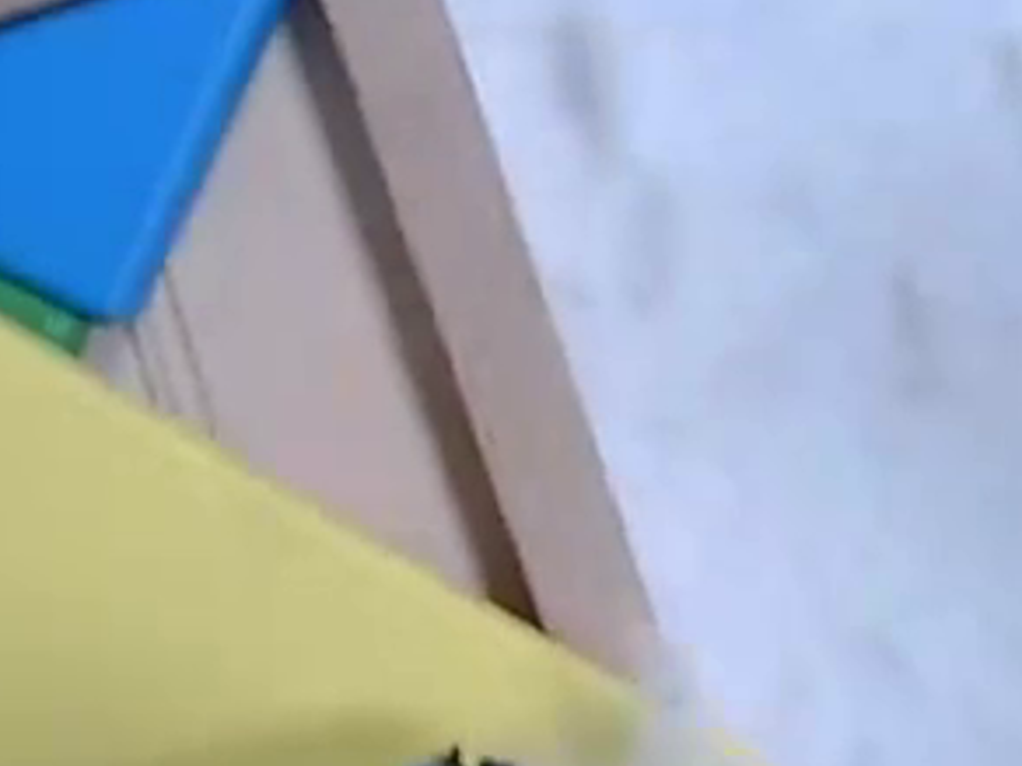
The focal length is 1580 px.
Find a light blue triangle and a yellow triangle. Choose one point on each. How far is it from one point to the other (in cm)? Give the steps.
Light blue triangle: at (33, 110), depth ≈ 13.0 cm
Yellow triangle: at (106, 617), depth ≈ 13.6 cm
Gap across the image ≈ 4.2 cm
Depth gap = 13.6 - 13.0 = 0.6 cm
Total distance = sqrt(gap across the image^2 + depth gap^2) = sqrt(4.2^2 + 0.6^2) = 4.2 cm
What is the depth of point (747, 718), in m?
0.146
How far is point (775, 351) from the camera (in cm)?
14.3
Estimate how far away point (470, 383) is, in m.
0.138
